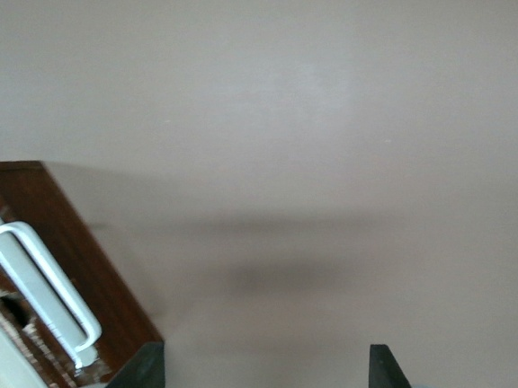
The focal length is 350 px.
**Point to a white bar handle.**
column 49, row 287

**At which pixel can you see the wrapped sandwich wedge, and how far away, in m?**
This photo doesn't show any wrapped sandwich wedge.

